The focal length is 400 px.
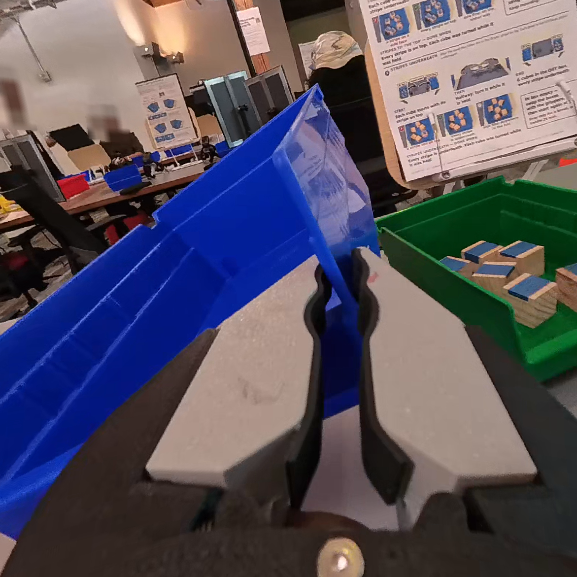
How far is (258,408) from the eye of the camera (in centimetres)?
7.6

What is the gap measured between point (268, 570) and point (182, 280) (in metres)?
0.33

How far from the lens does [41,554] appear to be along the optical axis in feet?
0.20

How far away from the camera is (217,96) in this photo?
1922 millimetres

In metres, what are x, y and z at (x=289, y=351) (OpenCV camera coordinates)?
(0.001, 0.014, 0.089)

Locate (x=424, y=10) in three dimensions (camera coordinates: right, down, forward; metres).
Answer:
(0.188, -0.379, 0.518)

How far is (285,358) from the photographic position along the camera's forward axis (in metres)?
0.09

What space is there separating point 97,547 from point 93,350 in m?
0.22

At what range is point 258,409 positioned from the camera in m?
0.08

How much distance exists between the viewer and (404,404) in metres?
0.07

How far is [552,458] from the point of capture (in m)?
0.06

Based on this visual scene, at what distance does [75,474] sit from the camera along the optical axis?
6.9 centimetres

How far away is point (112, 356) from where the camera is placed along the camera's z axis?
0.881ft

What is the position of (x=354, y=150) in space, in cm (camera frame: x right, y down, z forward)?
(37.3, -74.4, 210.8)
